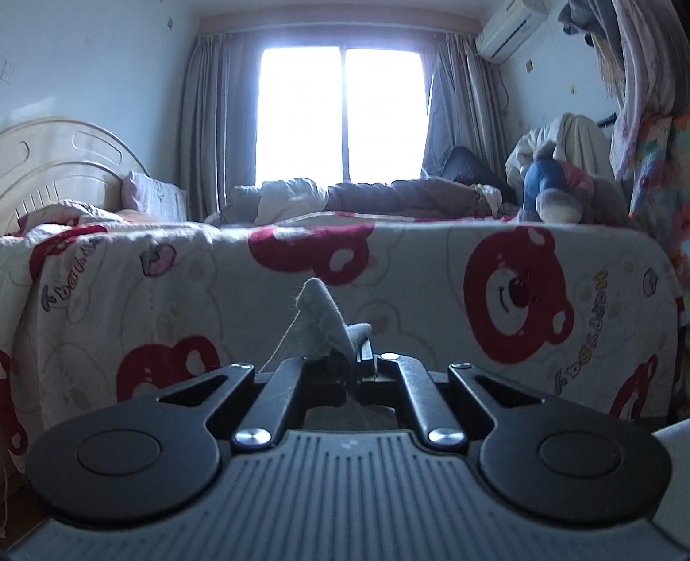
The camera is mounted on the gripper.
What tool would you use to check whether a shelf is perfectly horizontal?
A spirit level
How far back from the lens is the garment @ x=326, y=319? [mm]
123
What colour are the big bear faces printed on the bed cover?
Red
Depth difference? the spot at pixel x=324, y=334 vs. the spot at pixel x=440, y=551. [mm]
90
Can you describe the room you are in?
I'm in a bedroom, facing the side of a bed with a patterned cover and rumpled bedding on top. Behind it is a bright window with curtains, and an air conditioner is mounted high on the right. A stuffed toy sits on the bed, and clothes or fabrics hang at the right edge.
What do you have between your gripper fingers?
A light-coloured piece of cloth
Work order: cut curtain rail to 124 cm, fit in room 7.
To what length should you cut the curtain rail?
The curtain rail should be cut to 124 cm.
